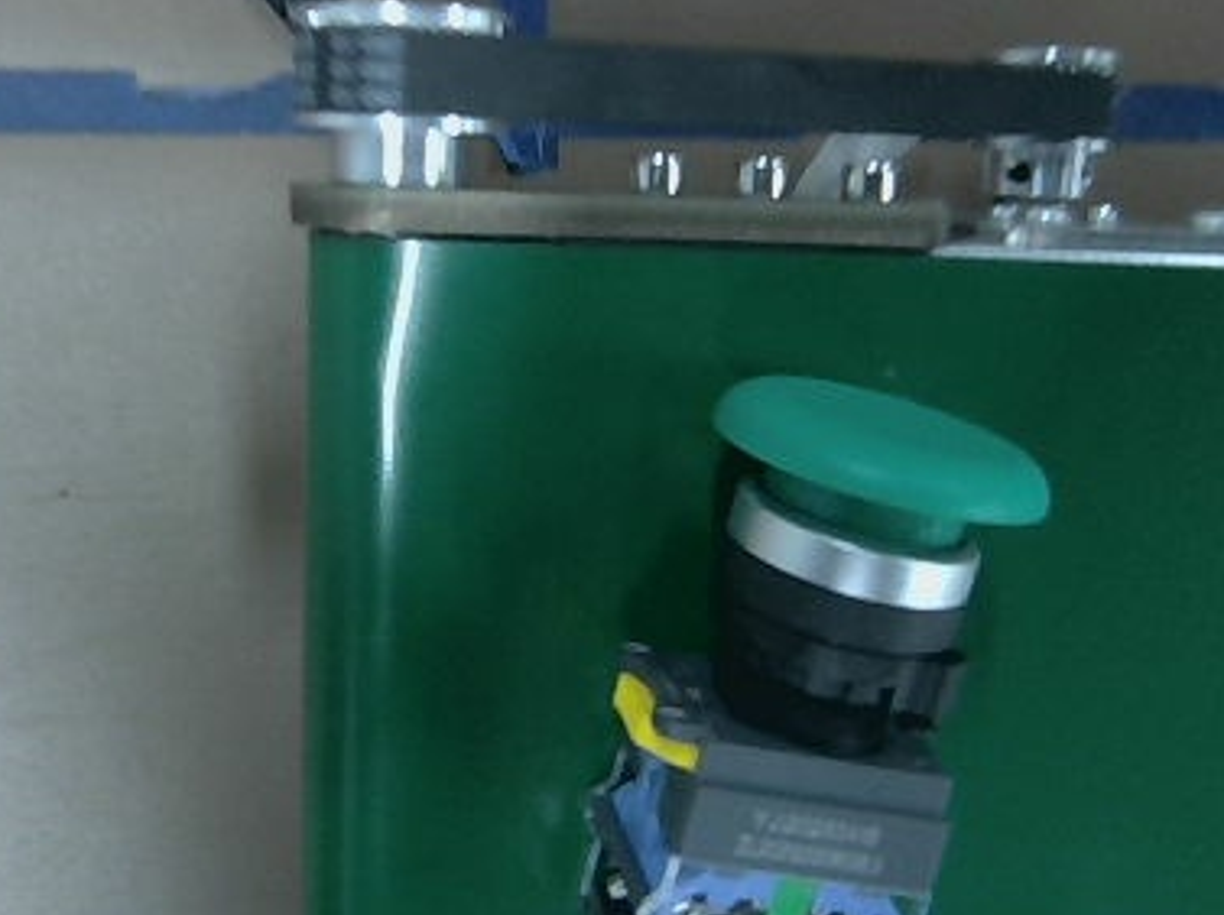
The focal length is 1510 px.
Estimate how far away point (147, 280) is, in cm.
25.0
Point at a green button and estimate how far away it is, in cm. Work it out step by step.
Position in the image: (881, 468)
Opposite edges: (718, 430), (1047, 505)
Apparent size = sqrt((1047 - 718)^2 + (505 - 430)^2) = 337 px
True size: about 4.4 cm
Depth = focal length * true size / apparent size = 1510 * 4.4 / 337 = 19.7 cm
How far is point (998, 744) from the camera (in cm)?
21.0
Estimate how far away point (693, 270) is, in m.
0.19
